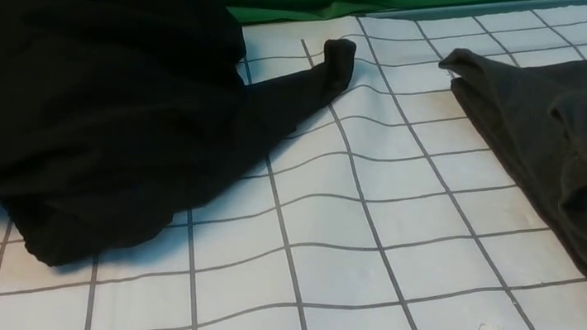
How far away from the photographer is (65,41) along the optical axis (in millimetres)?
387

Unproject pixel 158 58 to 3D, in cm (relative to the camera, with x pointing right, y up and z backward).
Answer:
(-7.7, 6.0, -42.8)

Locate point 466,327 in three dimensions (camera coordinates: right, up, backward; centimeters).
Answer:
(7.4, -7.0, -31.6)

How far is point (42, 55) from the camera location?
1.237ft

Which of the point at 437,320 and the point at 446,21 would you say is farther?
the point at 446,21

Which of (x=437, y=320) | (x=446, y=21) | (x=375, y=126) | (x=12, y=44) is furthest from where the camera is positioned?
(x=446, y=21)

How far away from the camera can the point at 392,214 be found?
0.388 m

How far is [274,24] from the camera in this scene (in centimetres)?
62.2

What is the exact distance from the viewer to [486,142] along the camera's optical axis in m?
0.447

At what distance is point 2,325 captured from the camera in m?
0.327

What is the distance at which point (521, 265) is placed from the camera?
1.150 ft

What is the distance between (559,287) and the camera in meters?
0.337

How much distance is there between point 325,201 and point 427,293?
8.2cm

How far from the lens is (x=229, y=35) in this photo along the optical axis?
1.715 ft

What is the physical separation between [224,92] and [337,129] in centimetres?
7.3

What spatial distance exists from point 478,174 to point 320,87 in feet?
0.411

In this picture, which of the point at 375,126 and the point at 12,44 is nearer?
the point at 12,44

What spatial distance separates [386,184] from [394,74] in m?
0.138

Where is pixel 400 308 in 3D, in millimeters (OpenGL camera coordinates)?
(47, -64, -328)

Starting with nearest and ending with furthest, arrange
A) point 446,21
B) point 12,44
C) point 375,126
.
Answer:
point 12,44 < point 375,126 < point 446,21

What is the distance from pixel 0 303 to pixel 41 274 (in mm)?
24

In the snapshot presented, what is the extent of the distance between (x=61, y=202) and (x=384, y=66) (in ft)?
0.887

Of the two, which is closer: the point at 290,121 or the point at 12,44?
the point at 12,44
